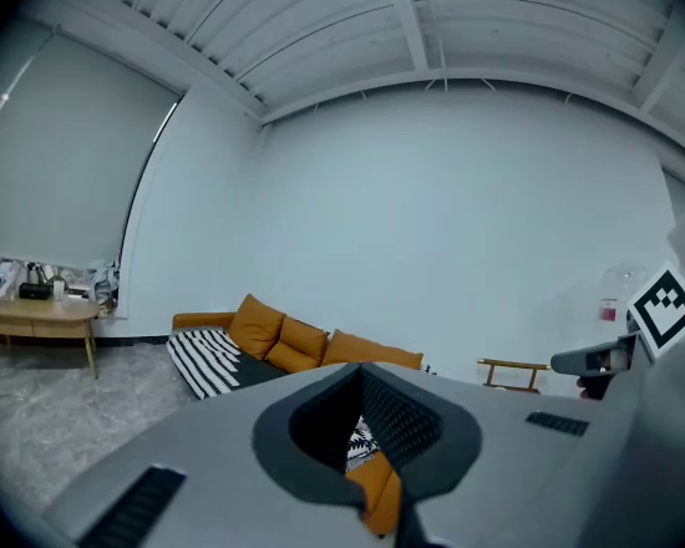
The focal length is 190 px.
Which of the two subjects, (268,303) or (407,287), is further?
(268,303)

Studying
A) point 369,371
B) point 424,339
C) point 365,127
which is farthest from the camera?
point 365,127

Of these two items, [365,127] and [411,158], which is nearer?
[411,158]

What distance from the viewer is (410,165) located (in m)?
1.112

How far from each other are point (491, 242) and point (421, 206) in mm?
460

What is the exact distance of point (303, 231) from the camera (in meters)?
1.462

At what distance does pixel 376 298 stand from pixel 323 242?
0.565m

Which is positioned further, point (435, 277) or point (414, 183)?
point (414, 183)

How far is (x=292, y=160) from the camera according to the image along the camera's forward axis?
167.0cm

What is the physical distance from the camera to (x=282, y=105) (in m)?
1.727

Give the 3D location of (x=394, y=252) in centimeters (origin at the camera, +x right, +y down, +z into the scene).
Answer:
(31.3, -13.3, 110.8)

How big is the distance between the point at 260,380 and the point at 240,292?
1.055 meters

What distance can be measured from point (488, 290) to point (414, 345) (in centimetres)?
51.2

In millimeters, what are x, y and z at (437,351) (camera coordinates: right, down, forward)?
(521, 436, 923)

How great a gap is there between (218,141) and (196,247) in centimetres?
117.4

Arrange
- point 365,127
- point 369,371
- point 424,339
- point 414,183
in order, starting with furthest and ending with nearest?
point 365,127
point 414,183
point 424,339
point 369,371

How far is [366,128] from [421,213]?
92.2 cm

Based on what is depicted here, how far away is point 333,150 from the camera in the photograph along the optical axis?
144.3 centimetres

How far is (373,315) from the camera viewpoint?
3.679ft

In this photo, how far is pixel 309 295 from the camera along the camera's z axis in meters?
1.356

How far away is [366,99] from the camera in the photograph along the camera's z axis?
1365 millimetres

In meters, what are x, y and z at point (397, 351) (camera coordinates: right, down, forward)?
(0.283, 0.407, 0.911)

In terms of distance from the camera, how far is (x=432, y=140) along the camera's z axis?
105.2 cm
